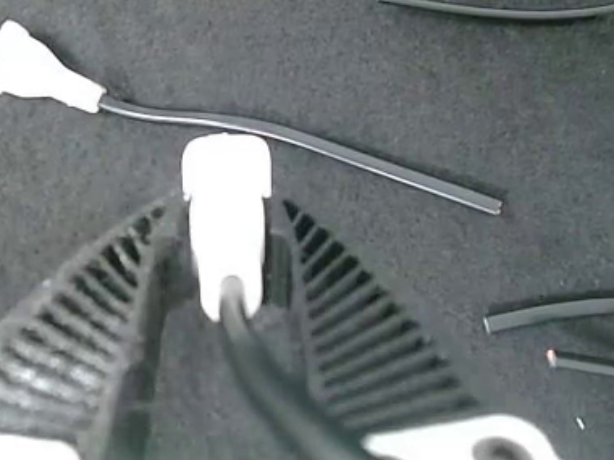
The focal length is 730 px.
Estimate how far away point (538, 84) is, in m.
0.21
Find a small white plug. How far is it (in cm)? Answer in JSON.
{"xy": [20, 65], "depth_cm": 24.1}
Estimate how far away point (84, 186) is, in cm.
23.7
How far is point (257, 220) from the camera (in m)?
0.13
